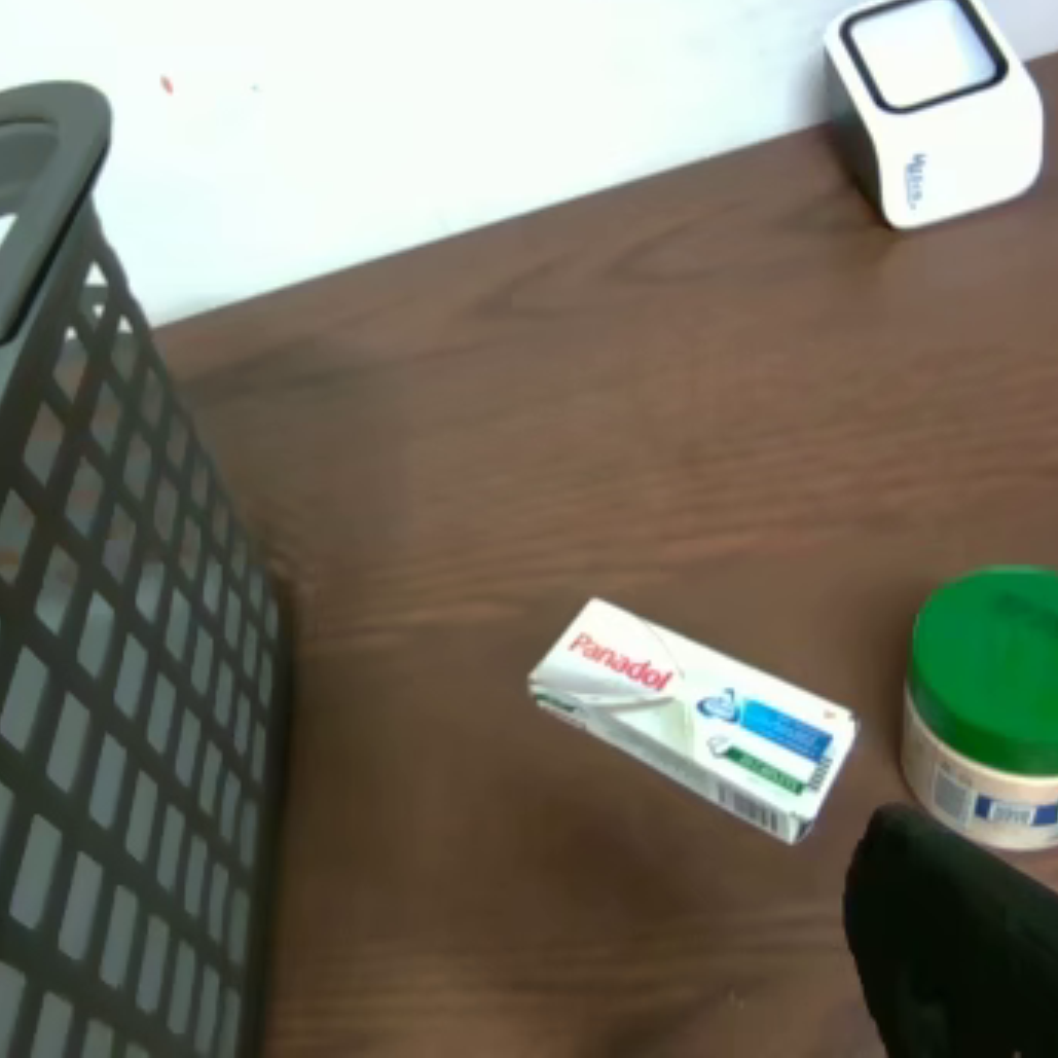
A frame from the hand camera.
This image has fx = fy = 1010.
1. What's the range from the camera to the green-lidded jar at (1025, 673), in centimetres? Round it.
That's 31 cm.
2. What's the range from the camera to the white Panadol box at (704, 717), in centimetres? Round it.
That's 39 cm.
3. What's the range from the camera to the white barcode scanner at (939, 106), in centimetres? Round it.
That's 54 cm.
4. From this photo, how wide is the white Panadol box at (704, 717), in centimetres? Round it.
roughly 5 cm
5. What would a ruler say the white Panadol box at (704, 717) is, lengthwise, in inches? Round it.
Probably 5 in.
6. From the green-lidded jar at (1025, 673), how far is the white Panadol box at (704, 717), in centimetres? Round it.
Around 12 cm.
